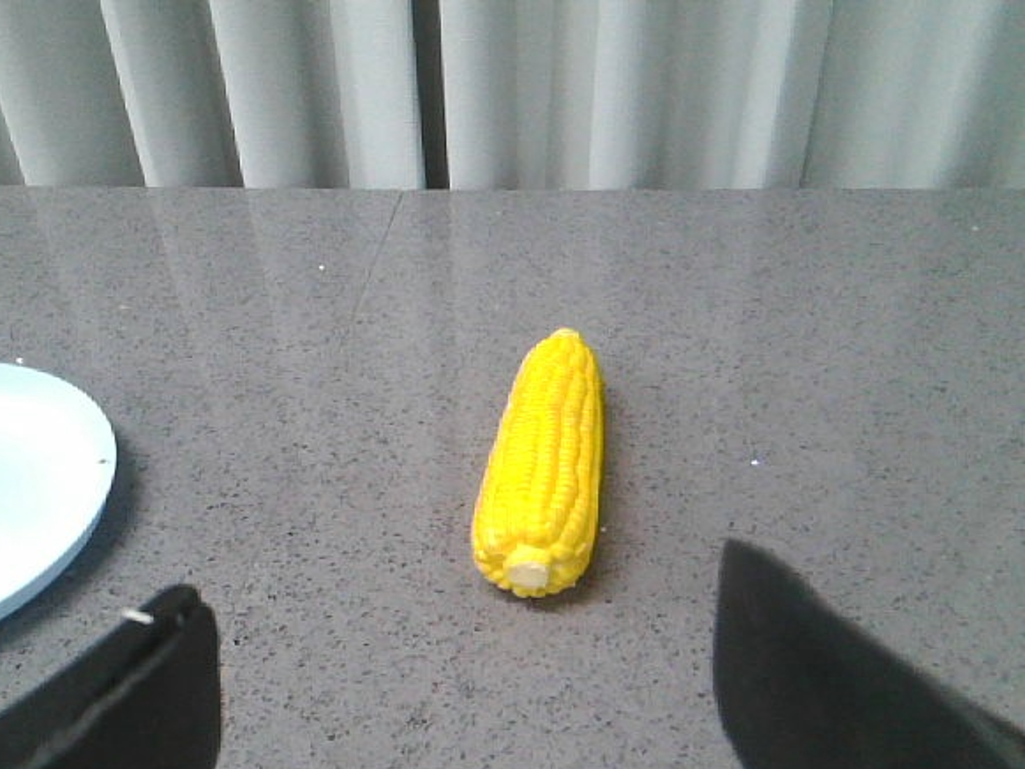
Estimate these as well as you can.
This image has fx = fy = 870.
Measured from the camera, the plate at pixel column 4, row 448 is 45.2 cm away.
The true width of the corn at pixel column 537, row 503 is 4.7 cm.
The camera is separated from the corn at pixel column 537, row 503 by 34.1 cm.
